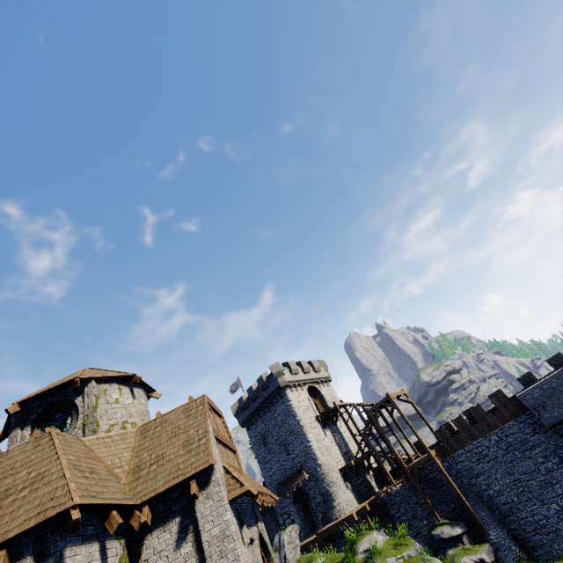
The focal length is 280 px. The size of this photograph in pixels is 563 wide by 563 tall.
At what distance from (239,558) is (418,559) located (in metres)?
8.03

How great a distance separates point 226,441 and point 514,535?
25.6 meters

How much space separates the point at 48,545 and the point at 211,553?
418 centimetres

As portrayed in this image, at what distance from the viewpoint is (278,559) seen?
64.6ft

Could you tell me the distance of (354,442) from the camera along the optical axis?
35.9 m

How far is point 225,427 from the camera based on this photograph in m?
14.6

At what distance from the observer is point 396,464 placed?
105ft

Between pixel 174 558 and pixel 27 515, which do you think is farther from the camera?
pixel 174 558

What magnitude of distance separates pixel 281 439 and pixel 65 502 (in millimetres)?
32036

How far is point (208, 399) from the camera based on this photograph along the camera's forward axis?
13.0 metres

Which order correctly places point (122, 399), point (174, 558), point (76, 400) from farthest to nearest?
1. point (122, 399)
2. point (76, 400)
3. point (174, 558)

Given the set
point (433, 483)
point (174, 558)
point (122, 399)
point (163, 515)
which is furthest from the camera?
point (433, 483)

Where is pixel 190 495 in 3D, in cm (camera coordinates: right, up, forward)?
(-300, -706, 928)

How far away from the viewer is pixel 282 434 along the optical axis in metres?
34.8

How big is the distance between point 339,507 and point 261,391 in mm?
15086

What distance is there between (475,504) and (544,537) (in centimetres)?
420

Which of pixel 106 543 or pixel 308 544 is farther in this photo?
pixel 308 544

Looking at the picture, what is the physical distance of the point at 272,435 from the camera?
35.9 metres

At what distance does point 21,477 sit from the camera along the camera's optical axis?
26.0 feet

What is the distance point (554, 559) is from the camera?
66.5 feet

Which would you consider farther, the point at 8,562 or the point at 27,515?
the point at 27,515

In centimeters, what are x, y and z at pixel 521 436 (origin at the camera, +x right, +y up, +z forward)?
(1920, -1244, 2255)

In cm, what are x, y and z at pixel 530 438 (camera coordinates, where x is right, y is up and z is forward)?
(1959, -1238, 2219)
